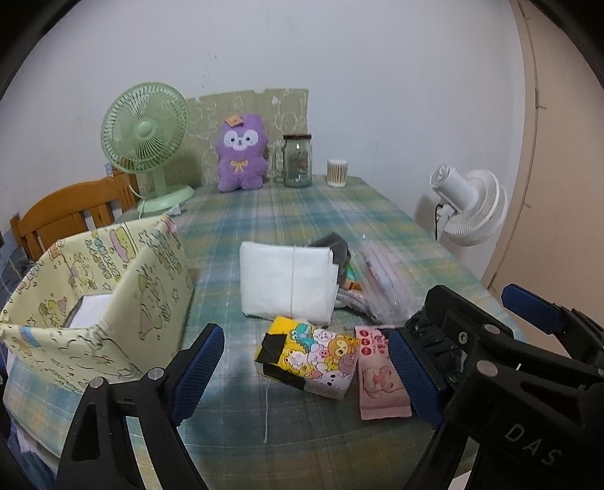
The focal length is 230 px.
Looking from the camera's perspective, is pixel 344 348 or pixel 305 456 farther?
pixel 344 348

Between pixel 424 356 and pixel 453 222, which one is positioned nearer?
pixel 424 356

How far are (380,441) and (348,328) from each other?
0.113 m

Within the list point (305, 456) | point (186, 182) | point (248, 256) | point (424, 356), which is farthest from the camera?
point (186, 182)

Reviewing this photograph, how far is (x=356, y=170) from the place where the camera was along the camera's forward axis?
694 millimetres

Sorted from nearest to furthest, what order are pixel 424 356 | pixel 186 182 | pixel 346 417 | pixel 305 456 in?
pixel 424 356, pixel 305 456, pixel 346 417, pixel 186 182

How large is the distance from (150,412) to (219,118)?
699 millimetres

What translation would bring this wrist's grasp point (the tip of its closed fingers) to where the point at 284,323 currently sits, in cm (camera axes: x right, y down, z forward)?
(-1.7, 1.5, 5.8)

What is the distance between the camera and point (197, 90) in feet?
1.544

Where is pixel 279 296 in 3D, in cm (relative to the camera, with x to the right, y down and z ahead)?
(-2.1, 2.8, 20.1)

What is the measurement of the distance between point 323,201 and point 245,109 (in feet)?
1.207

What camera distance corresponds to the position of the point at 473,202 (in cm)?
57.6

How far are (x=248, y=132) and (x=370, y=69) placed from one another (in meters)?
0.431

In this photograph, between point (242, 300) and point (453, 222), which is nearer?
point (242, 300)

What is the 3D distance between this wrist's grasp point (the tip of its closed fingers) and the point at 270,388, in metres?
0.075

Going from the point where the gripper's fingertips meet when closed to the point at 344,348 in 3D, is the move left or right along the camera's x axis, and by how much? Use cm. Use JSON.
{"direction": "right", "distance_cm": 3.1}

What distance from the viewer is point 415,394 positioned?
74mm

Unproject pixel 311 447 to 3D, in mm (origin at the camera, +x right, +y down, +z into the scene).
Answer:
(5, 126, 122)

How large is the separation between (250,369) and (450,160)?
0.945 m

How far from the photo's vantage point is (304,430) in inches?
5.25

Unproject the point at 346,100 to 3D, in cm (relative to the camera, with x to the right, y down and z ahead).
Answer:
(12.6, -48.8, 55.9)

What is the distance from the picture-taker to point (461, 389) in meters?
0.048

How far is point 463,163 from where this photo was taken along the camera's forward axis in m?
0.716

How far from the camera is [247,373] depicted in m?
0.172

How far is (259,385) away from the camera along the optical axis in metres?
0.164

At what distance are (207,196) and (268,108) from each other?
307mm

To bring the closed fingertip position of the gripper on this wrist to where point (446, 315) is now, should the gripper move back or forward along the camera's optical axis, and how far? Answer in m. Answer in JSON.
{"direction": "back", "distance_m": 0.041}
